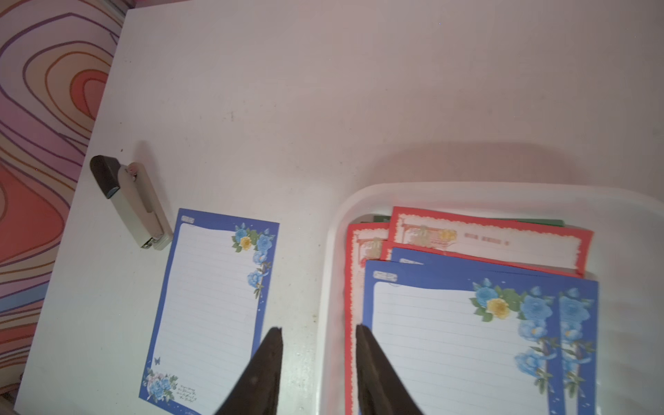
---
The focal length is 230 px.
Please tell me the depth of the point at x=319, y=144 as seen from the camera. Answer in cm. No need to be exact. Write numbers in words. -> Thirty-one centimetres.
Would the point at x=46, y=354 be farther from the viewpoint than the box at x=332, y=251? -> Yes.
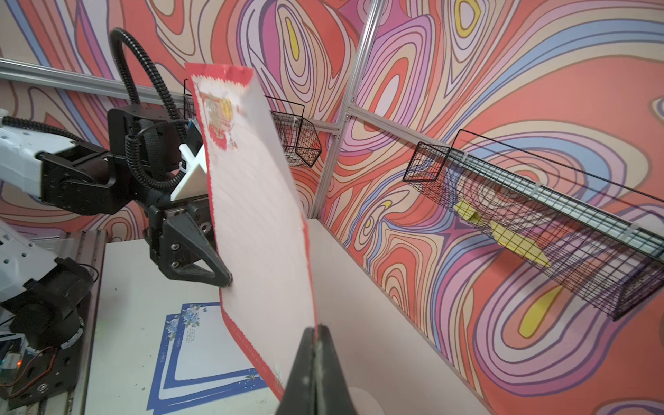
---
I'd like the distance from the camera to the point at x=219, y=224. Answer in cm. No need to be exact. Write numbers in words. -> Sixteen centimetres.
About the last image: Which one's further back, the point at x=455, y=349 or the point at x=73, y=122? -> The point at x=455, y=349.
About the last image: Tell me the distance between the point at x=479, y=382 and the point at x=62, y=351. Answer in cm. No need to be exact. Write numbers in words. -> Ninety centimetres.
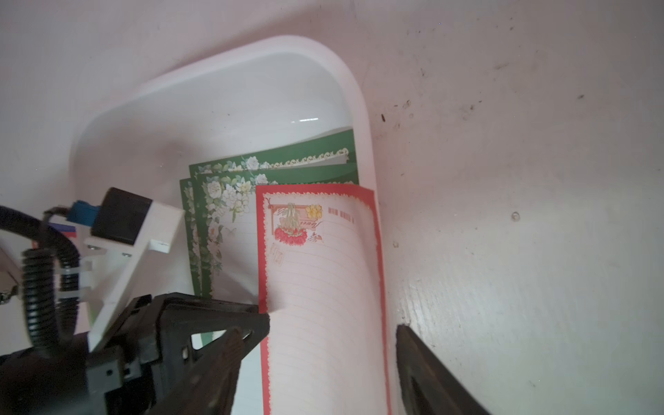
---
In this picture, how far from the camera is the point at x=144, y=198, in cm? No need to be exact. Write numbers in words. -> Sixteen centimetres.
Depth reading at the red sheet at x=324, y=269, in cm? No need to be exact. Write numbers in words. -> Twenty centimetres.
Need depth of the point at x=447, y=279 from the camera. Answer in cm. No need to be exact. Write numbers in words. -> Seventeen centimetres.
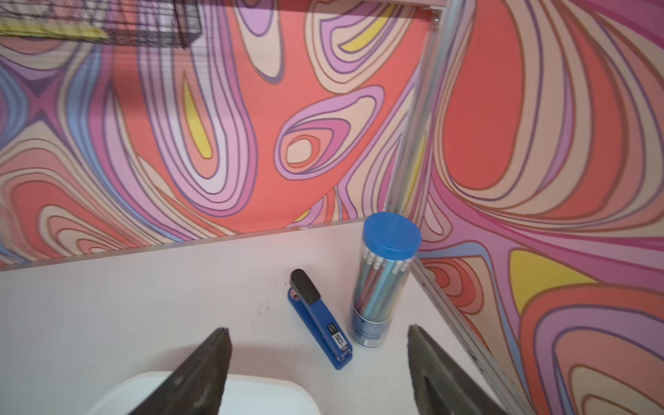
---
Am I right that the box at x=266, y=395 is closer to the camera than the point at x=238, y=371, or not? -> Yes.
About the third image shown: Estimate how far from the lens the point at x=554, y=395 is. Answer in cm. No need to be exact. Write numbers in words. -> Sixteen centimetres.
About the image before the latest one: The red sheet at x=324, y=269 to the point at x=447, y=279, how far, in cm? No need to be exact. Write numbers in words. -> Ten centimetres.
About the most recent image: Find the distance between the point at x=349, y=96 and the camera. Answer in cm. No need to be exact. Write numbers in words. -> Forty-nine centimetres.
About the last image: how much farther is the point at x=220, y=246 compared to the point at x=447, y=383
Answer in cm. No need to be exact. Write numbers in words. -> Forty-seven centimetres.
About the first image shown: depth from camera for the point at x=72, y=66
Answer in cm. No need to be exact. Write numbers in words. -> Forty-four centimetres.
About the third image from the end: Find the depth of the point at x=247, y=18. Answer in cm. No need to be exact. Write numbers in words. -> Sixty centimetres.
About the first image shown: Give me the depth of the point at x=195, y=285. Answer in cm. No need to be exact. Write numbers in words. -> Thirty-two centimetres.
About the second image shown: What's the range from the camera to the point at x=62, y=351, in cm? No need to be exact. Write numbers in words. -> Forty centimetres.
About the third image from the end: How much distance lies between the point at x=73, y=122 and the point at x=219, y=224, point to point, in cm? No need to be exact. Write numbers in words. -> Sixty-five centimetres.
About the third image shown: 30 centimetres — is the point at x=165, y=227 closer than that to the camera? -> Yes.
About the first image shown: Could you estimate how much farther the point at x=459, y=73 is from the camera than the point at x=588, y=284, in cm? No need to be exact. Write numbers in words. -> Seven centimetres.
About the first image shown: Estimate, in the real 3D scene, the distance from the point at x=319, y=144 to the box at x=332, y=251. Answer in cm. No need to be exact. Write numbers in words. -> Fourteen centimetres.
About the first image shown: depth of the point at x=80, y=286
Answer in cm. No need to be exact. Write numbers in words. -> Thirty-nine centimetres.
